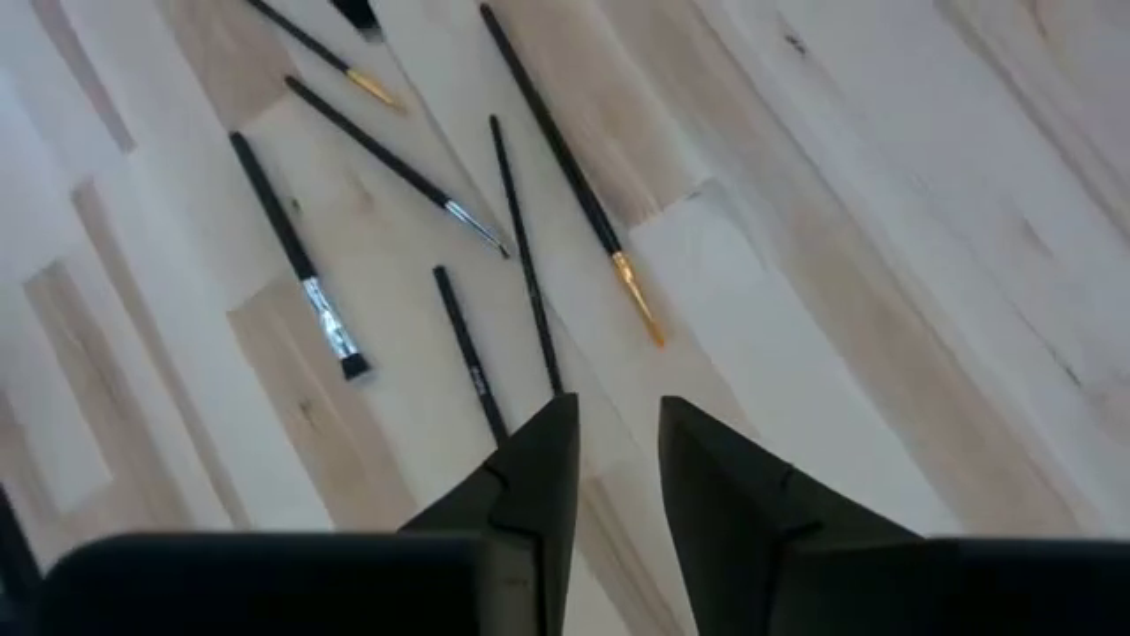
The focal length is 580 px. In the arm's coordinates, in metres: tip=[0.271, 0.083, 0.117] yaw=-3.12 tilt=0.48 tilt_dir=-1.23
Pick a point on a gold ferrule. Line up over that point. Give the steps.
Gold ferrule: at (622, 262)
Where the gripper would land: (643, 397)
Offset right in the image ≈ -0.008 m
Offset up in the image ≈ 0.056 m
Image right, in the arm's axes = (cos(yaw), sin(yaw)) = (cos(-3.12), sin(-3.12)) = (-1.000, -0.022)
Image up, in the arm's axes = (-sin(yaw), cos(yaw)) = (0.022, -1.000)
Move = offset right × image right + offset up × image up = -0.008 × (-1.000, -0.022) + 0.056 × (0.022, -1.000) = (0.009, -0.056) m
Goal = tip + move = (0.271, 0.083) + (0.009, -0.056) = (0.280, 0.027) m
Distance to move = √(0.009² + (-0.056)²) = 0.057 m
Lined up already (within 0.02 m)? 0.057 ≥ 0.02, so no
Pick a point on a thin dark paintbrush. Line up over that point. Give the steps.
Thin dark paintbrush: at (497, 124)
Where the gripper would land: (643, 397)
Offset right in the image ≈ -0.063 m
Offset up in the image ≈ 0.119 m
Image right, in the arm's axes = (cos(yaw), sin(yaw)) = (cos(-3.12), sin(-3.12)) = (-1.000, -0.022)
Image up, in the arm's axes = (-sin(yaw), cos(yaw)) = (0.022, -1.000)
Move = offset right × image right + offset up × image up = -0.063 × (-1.000, -0.022) + 0.119 × (0.022, -1.000) = (0.066, -0.118) m
Goal = tip + move = (0.271, 0.083) + (0.066, -0.118) = (0.337, -0.035) m
Distance to move = √(0.066² + (-0.118)²) = 0.135 m
Lined up already (within 0.02 m)? 0.135 ≥ 0.02, so no
